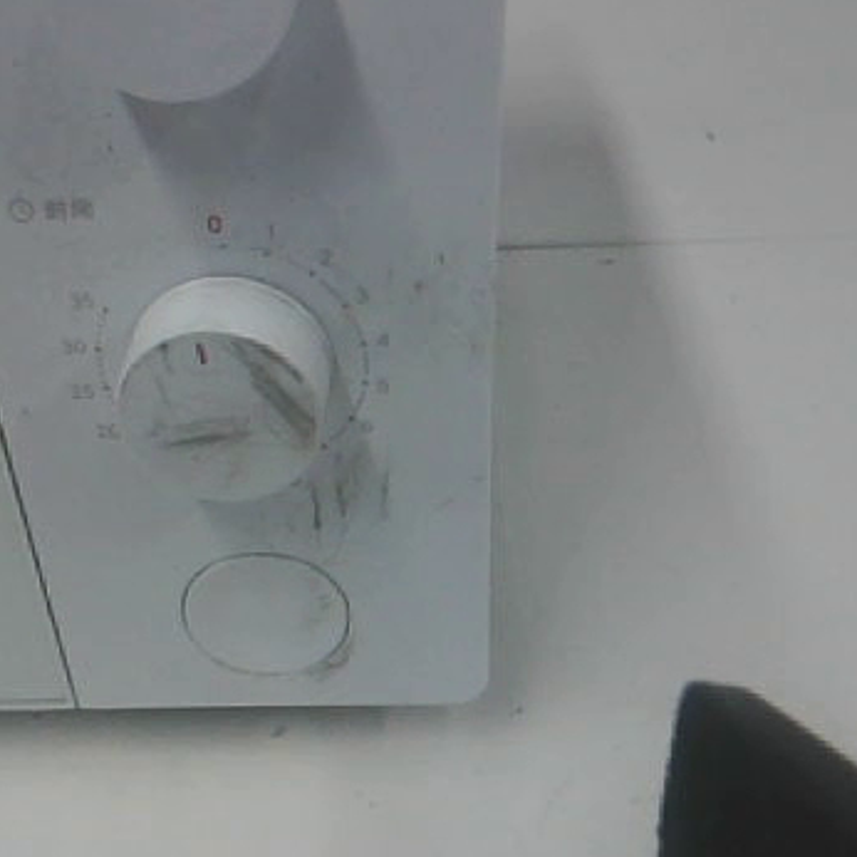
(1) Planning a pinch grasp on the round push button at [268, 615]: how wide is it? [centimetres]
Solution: 3.5 cm
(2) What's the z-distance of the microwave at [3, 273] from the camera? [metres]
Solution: 0.216 m
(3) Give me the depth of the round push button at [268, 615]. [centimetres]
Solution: 26.2 cm
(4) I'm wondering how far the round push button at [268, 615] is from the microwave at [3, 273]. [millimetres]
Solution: 92 mm
